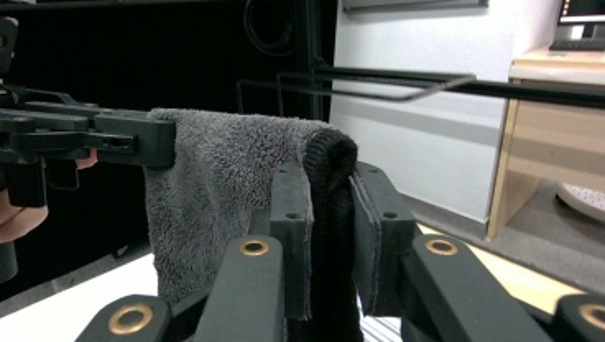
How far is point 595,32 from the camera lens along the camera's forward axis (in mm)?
1405

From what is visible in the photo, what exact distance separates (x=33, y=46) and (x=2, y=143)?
109.1cm

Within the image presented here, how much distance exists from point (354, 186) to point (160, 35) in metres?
1.326

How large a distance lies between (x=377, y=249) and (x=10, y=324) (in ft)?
1.706

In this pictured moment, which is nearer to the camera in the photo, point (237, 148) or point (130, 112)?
point (237, 148)

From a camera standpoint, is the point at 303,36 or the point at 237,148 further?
the point at 303,36

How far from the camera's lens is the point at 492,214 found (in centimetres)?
146.2

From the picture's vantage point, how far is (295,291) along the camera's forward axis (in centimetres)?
7.7

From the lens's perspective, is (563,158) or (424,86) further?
(563,158)

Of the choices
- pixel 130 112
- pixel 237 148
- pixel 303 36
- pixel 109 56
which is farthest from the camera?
pixel 303 36

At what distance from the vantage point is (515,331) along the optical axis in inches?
1.93

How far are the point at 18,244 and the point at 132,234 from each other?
0.367 m

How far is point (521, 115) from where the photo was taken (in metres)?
1.295

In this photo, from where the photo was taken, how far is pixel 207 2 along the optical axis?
51.47 inches

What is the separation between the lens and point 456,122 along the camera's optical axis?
1.439 m

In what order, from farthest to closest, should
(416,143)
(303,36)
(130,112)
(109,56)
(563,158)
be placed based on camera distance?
(416,143) > (303,36) > (563,158) > (109,56) > (130,112)

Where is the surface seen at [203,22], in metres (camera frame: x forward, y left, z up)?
(1.318, 0.373, 0.558)

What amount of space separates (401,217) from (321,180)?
0.027 m

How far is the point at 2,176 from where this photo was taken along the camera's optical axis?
0.596ft

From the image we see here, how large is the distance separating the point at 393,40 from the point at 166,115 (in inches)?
58.93

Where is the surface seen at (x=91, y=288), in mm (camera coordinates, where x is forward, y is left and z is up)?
(465, 281, -156)

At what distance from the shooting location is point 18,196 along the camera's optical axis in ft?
0.582

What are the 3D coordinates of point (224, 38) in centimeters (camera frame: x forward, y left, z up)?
(140.1, 31.1, 52.6)
